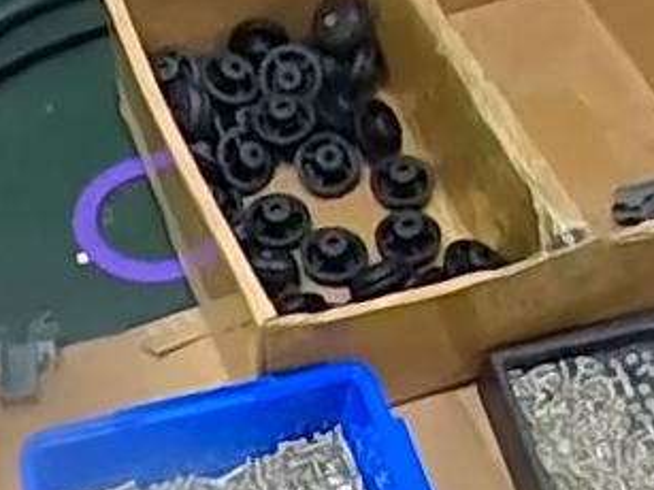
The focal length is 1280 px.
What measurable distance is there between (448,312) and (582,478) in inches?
3.06

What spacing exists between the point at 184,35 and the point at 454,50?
116mm

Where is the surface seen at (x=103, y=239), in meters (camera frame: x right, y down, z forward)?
(-0.084, -0.002, 0.480)

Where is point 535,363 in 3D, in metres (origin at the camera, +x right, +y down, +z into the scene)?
(0.069, 0.039, 0.427)

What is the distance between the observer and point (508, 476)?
0.422 m

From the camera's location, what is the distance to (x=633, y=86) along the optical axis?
52.1cm

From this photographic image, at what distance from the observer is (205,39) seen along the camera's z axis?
1.642ft

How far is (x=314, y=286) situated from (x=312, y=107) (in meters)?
0.072

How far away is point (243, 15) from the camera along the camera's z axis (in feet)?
1.636

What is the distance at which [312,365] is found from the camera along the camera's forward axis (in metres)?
0.396

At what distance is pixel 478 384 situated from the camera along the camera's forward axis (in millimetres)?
436

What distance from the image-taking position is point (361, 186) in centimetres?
48.4

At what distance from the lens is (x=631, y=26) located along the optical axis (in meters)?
0.522

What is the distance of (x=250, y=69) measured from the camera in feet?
1.620

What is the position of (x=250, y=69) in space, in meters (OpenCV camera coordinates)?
(-0.029, -0.066, 0.494)
